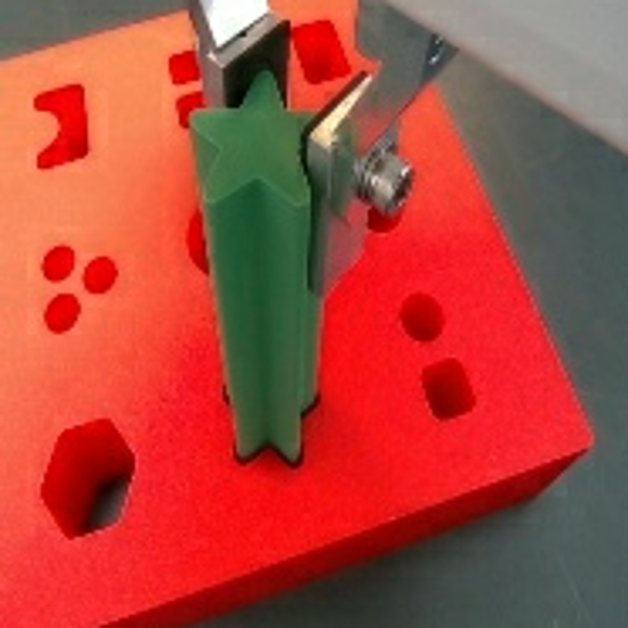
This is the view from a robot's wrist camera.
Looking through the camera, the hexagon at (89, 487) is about 22.1 cm away.
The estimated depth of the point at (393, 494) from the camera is 19.3 cm.
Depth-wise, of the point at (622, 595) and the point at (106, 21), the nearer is the point at (622, 595).
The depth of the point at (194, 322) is 21.5 cm.
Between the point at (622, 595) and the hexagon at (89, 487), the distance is 23.1 cm.
